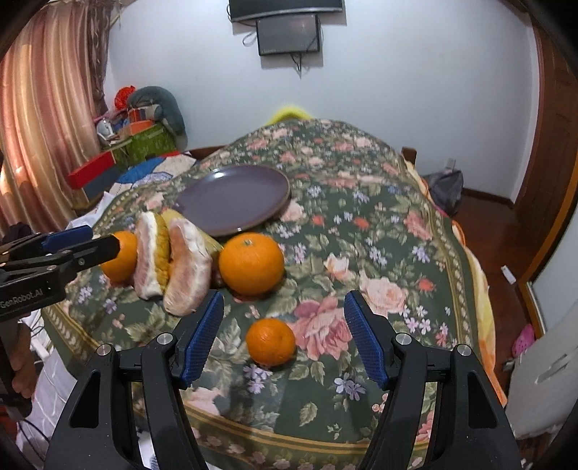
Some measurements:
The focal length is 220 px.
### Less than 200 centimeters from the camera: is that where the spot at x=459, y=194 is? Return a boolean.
true

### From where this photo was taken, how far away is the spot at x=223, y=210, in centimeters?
34.0 centimeters

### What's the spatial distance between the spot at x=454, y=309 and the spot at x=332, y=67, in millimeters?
1516 millimeters

